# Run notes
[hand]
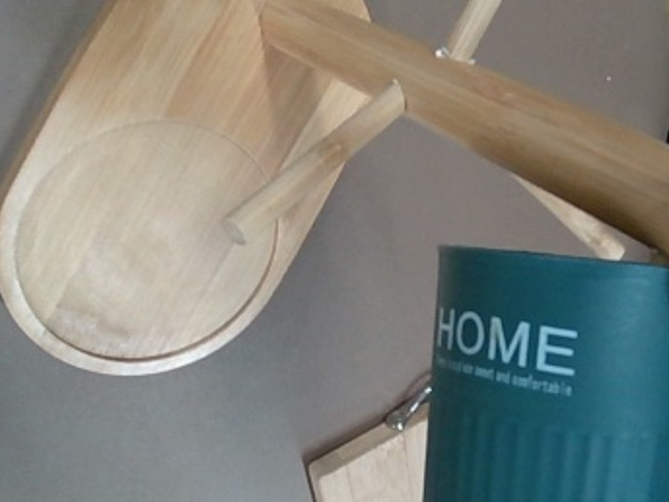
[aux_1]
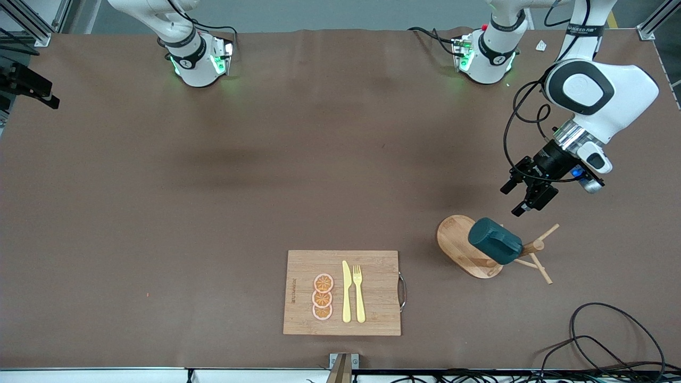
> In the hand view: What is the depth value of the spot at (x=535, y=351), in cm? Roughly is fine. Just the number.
18
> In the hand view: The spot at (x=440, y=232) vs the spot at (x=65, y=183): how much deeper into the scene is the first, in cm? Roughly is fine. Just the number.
13
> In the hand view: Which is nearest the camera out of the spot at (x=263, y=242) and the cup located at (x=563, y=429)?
cup located at (x=563, y=429)
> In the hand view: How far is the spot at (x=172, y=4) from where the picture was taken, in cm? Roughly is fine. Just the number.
32
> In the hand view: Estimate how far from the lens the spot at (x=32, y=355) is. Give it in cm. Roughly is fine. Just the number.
36
